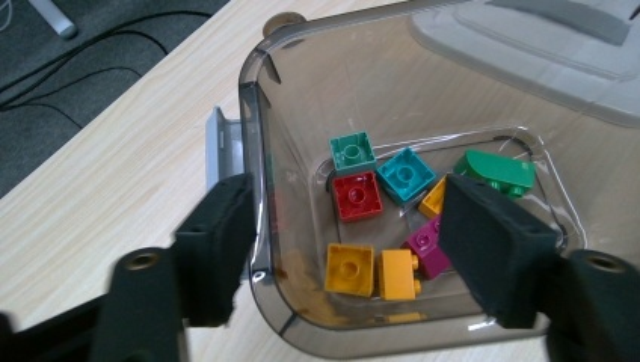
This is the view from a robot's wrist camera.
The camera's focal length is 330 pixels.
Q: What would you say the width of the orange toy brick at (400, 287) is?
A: 0.8 in
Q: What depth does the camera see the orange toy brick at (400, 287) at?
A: 8.2 in or so.
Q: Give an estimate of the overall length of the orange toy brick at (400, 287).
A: Probably 1.2 in.
